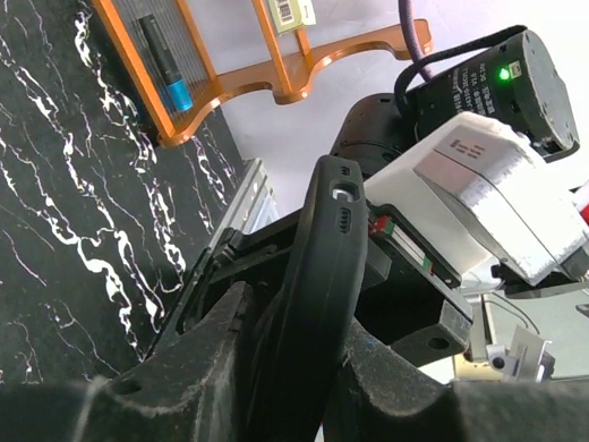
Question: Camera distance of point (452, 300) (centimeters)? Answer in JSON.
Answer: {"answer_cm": 18.9}

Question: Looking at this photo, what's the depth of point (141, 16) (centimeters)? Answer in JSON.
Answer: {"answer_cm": 53.3}

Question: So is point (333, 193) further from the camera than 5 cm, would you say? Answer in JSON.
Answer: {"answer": true}

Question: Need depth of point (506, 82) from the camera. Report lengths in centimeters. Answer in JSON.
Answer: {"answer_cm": 20.6}

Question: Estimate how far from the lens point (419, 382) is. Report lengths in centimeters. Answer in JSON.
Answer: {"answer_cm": 7.4}

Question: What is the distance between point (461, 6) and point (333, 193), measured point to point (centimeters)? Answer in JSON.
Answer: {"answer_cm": 63.2}

